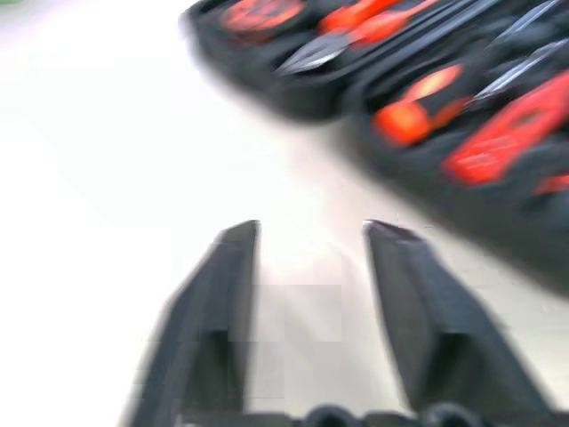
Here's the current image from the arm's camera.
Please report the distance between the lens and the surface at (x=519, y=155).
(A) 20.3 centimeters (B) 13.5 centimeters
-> (B) 13.5 centimeters
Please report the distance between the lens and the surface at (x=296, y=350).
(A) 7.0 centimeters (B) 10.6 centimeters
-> (B) 10.6 centimeters
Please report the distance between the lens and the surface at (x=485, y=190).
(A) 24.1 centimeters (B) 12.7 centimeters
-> (B) 12.7 centimeters
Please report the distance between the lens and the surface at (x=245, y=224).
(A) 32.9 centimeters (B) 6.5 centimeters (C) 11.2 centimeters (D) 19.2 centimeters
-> (C) 11.2 centimeters
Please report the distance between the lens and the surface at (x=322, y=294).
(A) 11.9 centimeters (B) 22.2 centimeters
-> (A) 11.9 centimeters
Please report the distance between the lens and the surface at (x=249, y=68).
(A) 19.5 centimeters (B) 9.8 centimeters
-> (A) 19.5 centimeters
